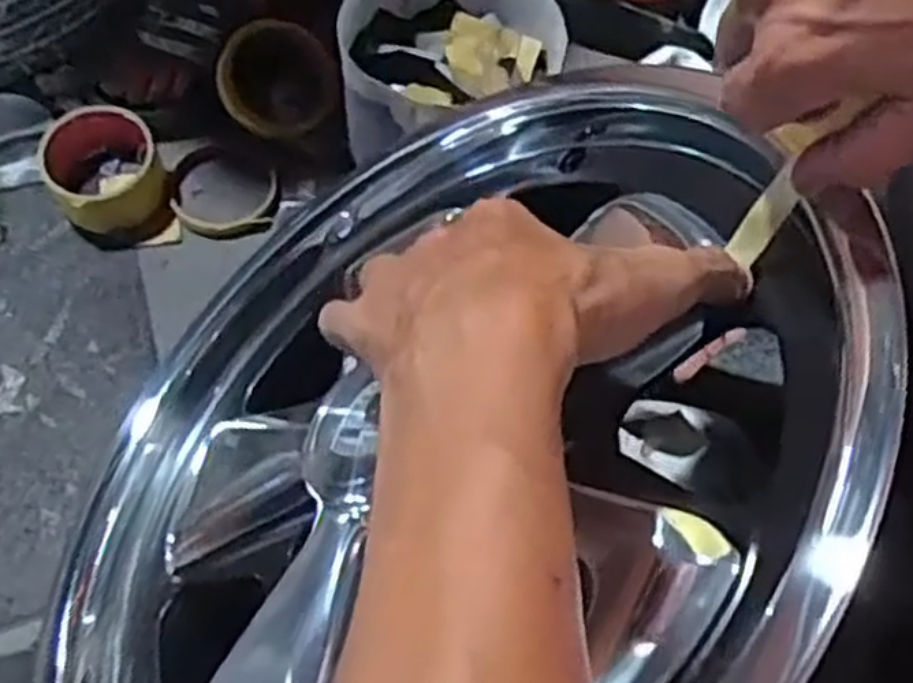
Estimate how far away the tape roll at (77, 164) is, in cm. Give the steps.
Edges: (40, 175), (167, 176)
Real span ~ 9.8 cm
Span in pixels = sqrt((167 - 40)**2 + (176 - 175)**2) = 127 px
Focal length ~ 940 px
Depth = focal length * real span / span in pixels = 940 * 9.8 / 127 = 72.5 cm
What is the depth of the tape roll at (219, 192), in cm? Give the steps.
Edges: (171, 192), (280, 192)
Real span ~ 8.6 cm
Span in pixels = 280 - 171 = 109 px
Depth = focal length * real span / span in pixels = 940 * 8.6 / 109 = 74.2 cm
